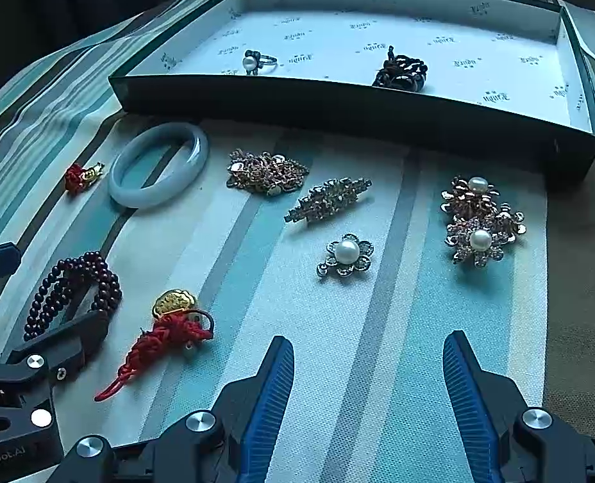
Behind the spot at (256, 355), at a greater camera distance, sits the spot at (238, 29), by 19.7 cm.
Of the spot at (74, 463) and the spot at (147, 114), the one nearer the lens is the spot at (74, 463).
Comparing the spot at (155, 42) and the spot at (543, 66), the more distant object is the spot at (155, 42).
The estimated depth of the spot at (122, 196) from the camera is 21.6 cm.
